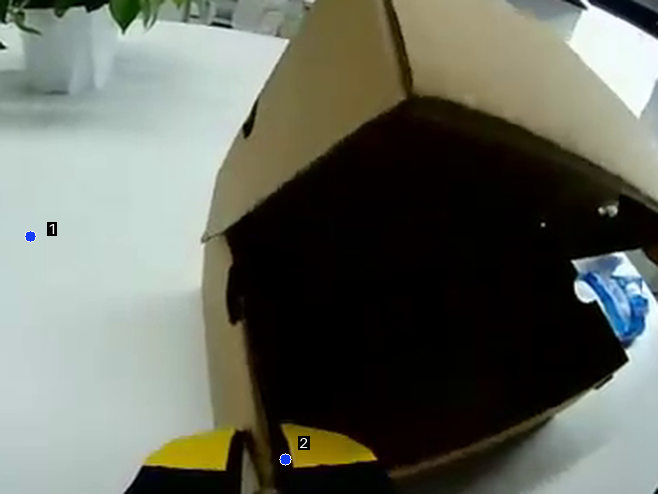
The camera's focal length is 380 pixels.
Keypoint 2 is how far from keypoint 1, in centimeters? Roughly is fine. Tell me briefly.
~26 cm

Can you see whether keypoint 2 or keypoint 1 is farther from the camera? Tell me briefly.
Farther: keypoint 1

